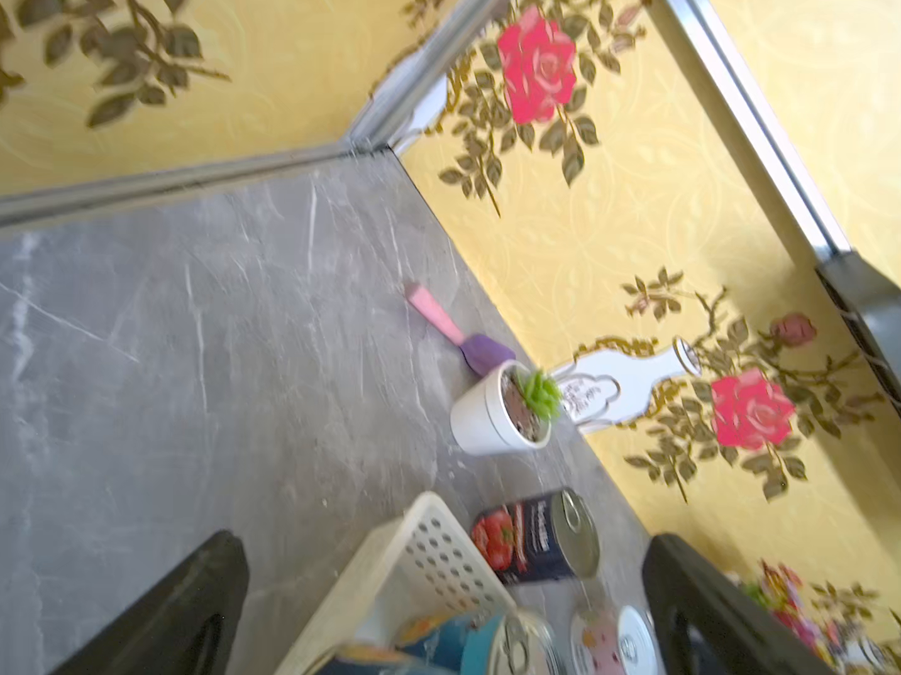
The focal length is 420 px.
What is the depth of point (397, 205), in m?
0.619
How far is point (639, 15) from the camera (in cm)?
49.7
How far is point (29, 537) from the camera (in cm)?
22.9
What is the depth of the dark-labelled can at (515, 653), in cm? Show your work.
Real span ≈ 10.5 cm
Edge pixels: (429, 617), (566, 674)
Span in the image = sqrt((566 - 429)^2 + (674 - 617)^2) = 148 px
Depth = focal length * real span / span in the image = 420 * 10.5 / 148 = 29.8 cm
